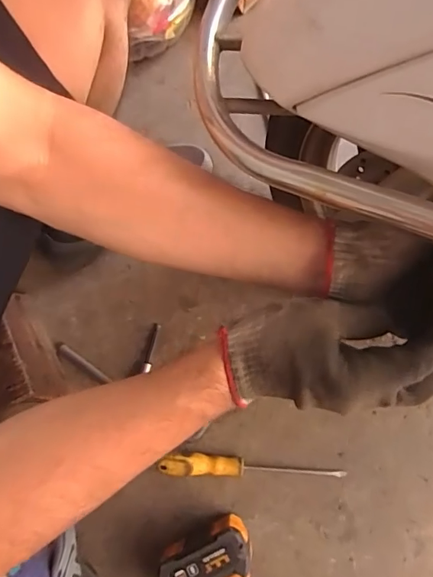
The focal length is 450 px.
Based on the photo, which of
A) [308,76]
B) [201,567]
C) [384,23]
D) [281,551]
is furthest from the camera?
[281,551]

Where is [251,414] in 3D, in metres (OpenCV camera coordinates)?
(0.048, 0.175, 0.628)

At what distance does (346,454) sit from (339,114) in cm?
50.6

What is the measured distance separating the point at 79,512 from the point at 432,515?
1.657 feet

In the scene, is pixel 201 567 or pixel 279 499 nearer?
pixel 201 567

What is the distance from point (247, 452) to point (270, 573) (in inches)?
6.03

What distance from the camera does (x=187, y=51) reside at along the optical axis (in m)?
0.809

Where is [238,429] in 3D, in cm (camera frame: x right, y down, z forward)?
(3.1, 19.4, 62.2)

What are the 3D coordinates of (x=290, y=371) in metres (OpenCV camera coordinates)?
(0.047, 0.054, 0.291)

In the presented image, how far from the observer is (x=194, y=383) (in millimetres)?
299

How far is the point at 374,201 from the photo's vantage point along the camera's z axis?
0.237m

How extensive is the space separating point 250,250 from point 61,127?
0.508ft

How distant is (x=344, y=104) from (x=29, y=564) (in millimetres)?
526

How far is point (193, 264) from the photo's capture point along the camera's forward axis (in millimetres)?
339

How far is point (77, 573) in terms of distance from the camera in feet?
1.775

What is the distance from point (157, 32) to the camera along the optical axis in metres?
0.748

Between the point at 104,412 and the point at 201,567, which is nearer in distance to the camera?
the point at 104,412

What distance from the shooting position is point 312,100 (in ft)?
0.808

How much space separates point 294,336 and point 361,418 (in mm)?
397

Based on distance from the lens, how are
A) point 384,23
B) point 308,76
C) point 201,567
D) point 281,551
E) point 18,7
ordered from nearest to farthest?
point 384,23, point 308,76, point 18,7, point 201,567, point 281,551

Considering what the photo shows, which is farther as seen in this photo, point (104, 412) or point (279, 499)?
point (279, 499)

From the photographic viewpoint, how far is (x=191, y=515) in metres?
0.608

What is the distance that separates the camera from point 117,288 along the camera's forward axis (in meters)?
0.694
